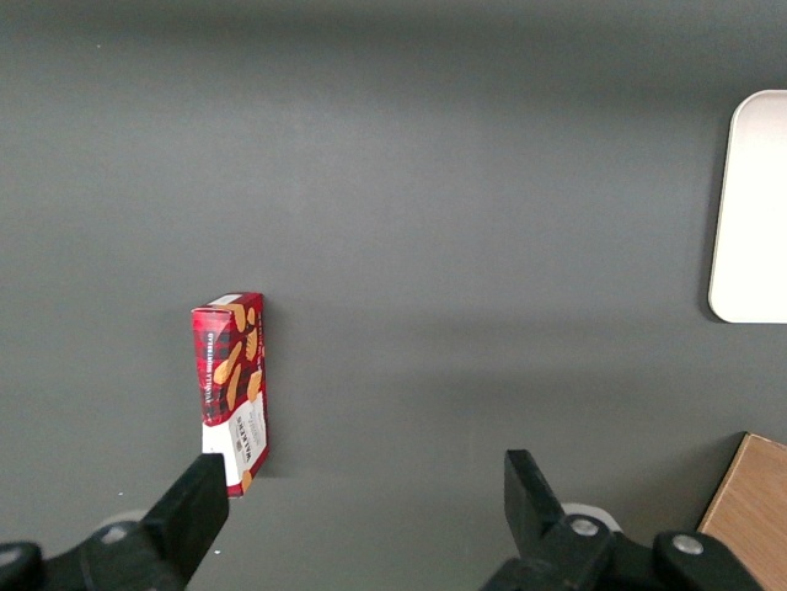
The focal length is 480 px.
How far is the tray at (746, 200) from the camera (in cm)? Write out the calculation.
Physical size: about 25.0 cm
Edges: (746, 99), (746, 323)
Size in the image = 323 - 99 = 224 px
Distance from the camera = focal length * physical size / size in the image = 480 * 25.0 / 224 = 53.6 cm
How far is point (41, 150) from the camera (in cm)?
52.1
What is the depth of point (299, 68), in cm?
50.9
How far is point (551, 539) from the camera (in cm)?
9.4
